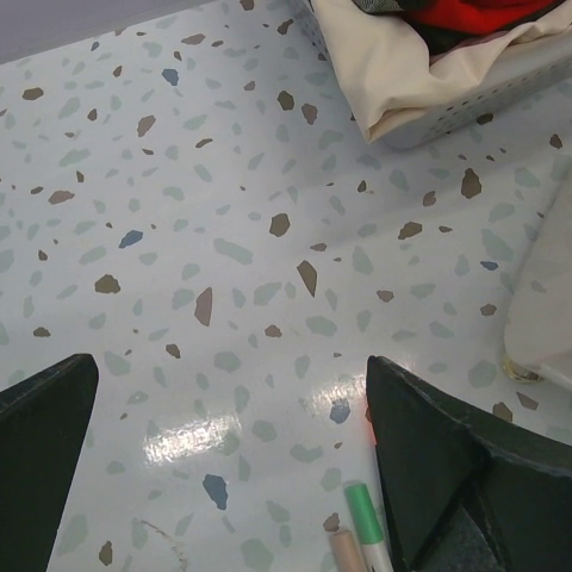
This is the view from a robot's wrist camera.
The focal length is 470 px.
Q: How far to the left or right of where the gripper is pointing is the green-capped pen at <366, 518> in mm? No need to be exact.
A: 70 mm right
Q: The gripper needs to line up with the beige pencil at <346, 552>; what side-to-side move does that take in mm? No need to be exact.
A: 58 mm right
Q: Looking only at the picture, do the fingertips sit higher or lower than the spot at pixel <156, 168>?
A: lower
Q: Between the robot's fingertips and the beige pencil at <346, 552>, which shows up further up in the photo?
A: the robot's fingertips
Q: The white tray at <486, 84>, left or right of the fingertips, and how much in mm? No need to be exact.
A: 129 mm right
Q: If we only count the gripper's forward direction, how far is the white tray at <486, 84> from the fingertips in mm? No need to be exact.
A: 156 mm
